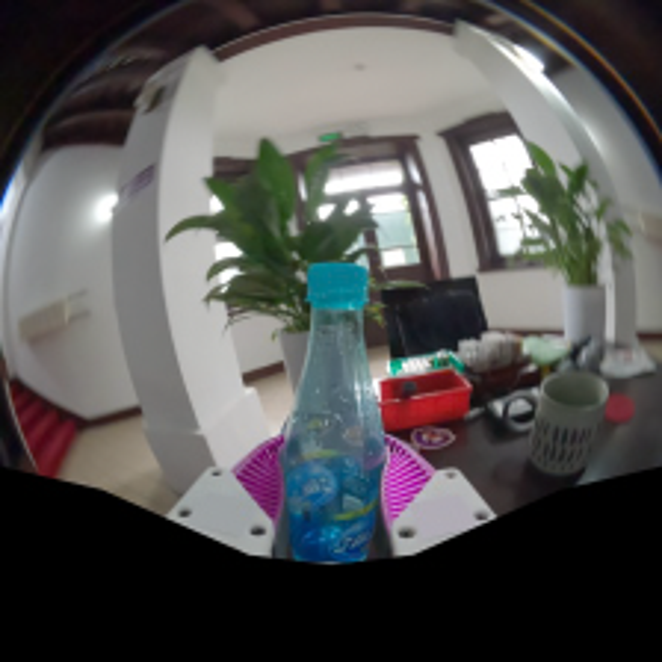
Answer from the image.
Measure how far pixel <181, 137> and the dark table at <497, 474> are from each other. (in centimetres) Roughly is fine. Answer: 151 cm
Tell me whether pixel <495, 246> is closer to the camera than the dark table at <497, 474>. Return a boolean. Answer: false
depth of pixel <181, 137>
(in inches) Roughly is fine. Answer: 31 in
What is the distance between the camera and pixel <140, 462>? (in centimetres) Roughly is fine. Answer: 130 cm
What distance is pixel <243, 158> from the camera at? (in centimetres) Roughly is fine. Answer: 282 cm
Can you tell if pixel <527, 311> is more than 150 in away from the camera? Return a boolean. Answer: false
